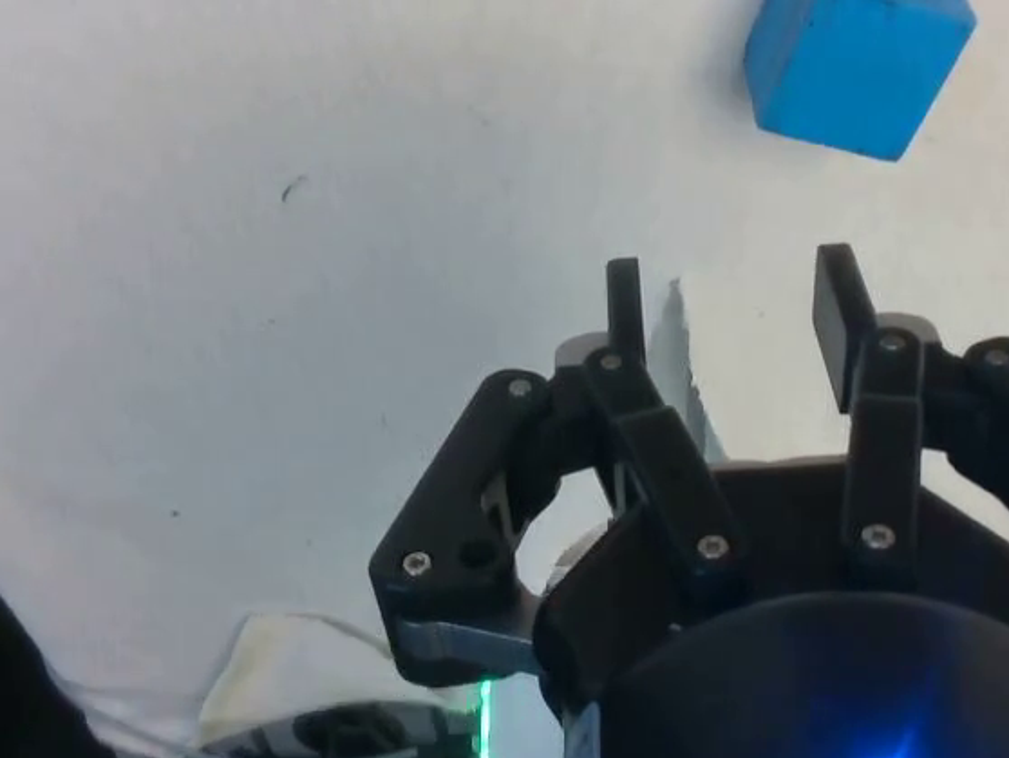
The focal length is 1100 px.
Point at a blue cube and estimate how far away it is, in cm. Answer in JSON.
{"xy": [854, 71], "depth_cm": 33.1}
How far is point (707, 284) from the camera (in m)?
0.45
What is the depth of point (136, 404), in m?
0.50
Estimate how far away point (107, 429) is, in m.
0.52
